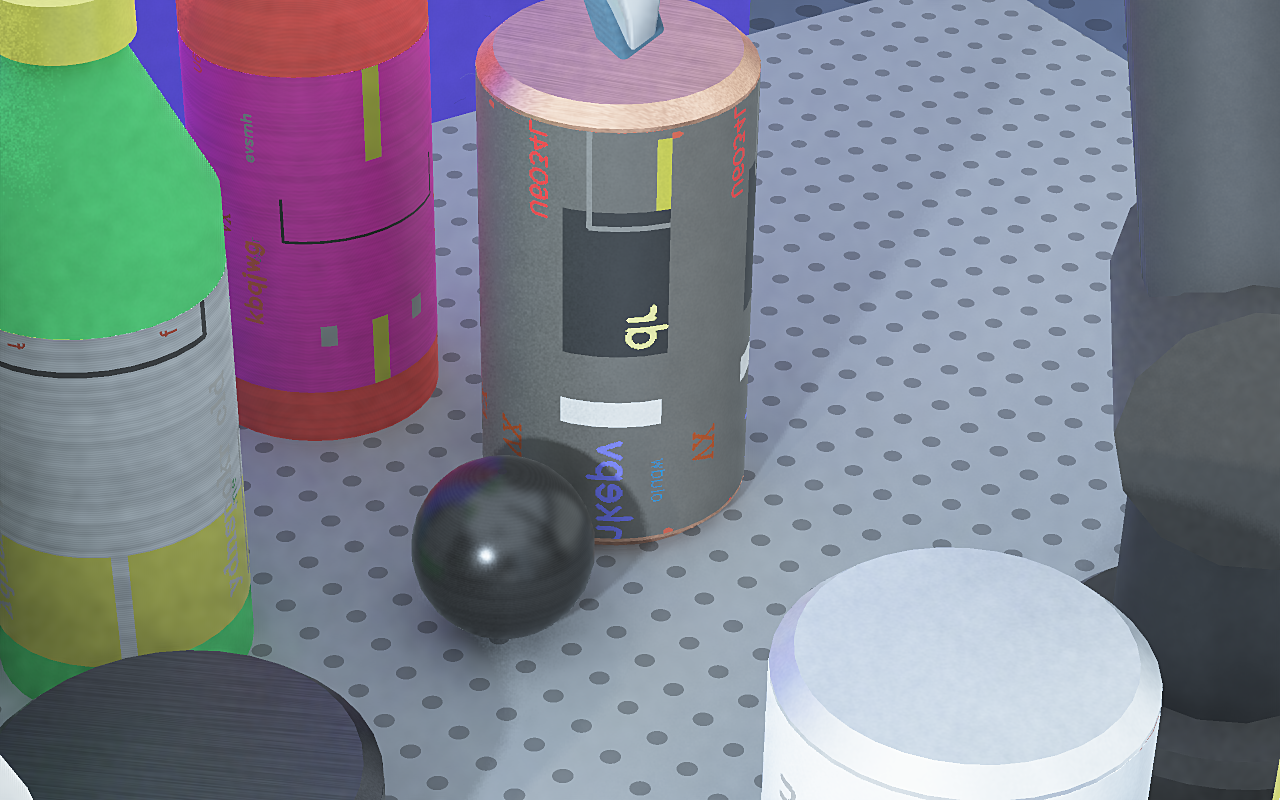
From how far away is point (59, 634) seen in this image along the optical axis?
64.6 cm

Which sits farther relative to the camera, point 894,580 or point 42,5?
point 42,5

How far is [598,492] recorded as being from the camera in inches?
27.61

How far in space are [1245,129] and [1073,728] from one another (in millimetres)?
126

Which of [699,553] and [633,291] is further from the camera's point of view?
[699,553]

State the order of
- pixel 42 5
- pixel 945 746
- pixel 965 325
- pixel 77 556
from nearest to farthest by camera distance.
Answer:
pixel 945 746, pixel 42 5, pixel 77 556, pixel 965 325

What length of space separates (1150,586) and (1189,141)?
0.107 meters

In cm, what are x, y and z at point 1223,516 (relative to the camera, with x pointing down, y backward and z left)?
(2.3, -56.8, -11.4)

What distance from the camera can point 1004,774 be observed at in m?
0.464

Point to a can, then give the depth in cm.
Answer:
(619, 259), 66.5 cm

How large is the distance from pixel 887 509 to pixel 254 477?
0.525 ft

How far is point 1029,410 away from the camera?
0.767m

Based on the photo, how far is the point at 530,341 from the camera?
0.685m

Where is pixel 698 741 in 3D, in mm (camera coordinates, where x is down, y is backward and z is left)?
(77, -654, -13)

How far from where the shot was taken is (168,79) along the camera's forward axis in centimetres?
101.4

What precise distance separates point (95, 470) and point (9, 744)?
0.202 ft

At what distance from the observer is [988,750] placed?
46.7 centimetres

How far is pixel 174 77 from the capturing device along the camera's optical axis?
3.331 feet
